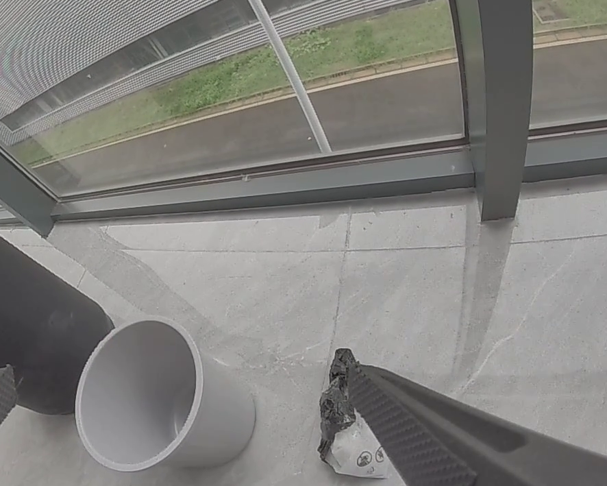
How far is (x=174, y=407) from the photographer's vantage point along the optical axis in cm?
64.3

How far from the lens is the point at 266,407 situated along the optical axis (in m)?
0.634

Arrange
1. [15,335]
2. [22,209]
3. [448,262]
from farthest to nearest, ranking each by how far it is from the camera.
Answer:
[22,209]
[448,262]
[15,335]

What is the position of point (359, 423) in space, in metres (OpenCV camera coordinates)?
(0.094, 0.266, 0.529)

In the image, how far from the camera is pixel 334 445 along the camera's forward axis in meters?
0.512

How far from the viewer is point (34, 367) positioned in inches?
21.47

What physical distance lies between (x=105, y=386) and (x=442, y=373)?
21.40 inches

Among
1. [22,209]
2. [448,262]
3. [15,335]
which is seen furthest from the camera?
[22,209]

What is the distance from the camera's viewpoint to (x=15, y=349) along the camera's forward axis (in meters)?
0.504

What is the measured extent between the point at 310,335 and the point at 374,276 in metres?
0.164

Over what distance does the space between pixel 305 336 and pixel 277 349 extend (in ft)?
0.194

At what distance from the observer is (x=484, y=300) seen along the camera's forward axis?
62.7cm

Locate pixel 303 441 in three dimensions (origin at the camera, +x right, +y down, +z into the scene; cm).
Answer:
(1.7, 33.3, 58.6)

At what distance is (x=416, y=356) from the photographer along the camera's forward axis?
24.24 inches

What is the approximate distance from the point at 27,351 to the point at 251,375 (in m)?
0.437

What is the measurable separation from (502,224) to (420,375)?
31.7 centimetres

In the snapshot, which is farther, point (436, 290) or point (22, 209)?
point (22, 209)

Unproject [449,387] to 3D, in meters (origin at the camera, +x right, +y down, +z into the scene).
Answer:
(0.242, 0.228, 0.572)

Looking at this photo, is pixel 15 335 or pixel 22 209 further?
pixel 22 209

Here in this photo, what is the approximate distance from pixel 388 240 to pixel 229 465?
51.4 centimetres

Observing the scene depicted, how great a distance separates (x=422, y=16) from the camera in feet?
1.650

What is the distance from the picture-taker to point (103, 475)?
606 mm

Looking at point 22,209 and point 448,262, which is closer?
point 448,262
